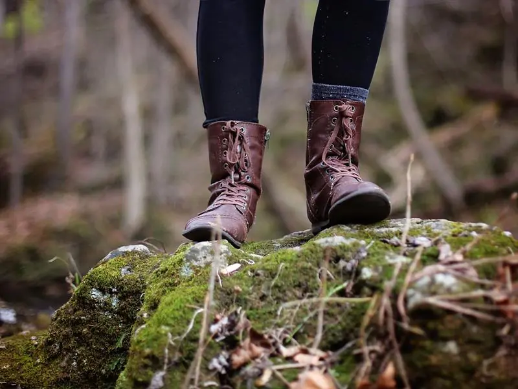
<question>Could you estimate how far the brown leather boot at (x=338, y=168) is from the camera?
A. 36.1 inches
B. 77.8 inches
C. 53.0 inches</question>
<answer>C</answer>
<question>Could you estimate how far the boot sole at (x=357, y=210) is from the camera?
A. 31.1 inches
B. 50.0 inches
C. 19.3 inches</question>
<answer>B</answer>
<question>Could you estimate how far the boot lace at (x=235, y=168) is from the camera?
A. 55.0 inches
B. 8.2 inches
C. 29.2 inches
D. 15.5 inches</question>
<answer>A</answer>
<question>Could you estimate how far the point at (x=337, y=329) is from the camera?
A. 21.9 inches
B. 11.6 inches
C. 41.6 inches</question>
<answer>C</answer>
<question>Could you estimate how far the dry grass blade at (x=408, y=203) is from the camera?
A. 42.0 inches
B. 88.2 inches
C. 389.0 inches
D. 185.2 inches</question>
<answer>A</answer>
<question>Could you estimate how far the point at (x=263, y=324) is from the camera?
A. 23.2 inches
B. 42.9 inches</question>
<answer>B</answer>
